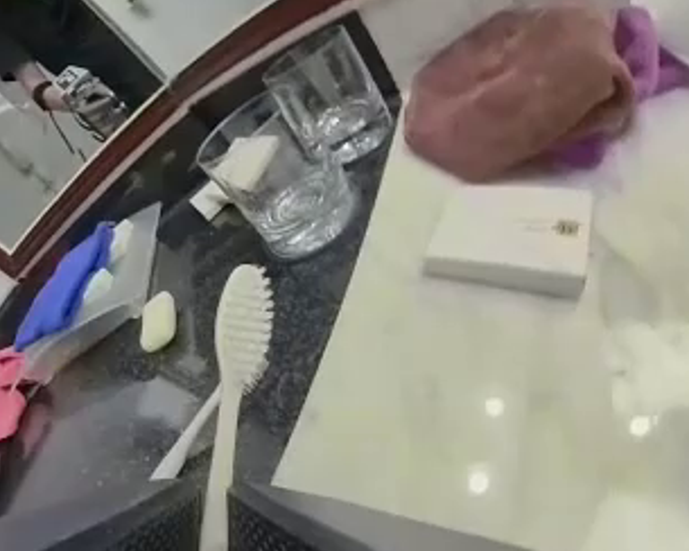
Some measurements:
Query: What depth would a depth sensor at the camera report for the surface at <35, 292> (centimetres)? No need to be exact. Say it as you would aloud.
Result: thirty-nine centimetres
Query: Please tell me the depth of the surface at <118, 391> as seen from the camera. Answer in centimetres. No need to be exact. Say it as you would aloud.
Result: twenty-three centimetres
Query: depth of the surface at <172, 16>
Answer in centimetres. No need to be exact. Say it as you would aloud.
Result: sixty-seven centimetres
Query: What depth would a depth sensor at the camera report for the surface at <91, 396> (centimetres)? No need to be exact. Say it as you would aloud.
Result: twenty-five centimetres
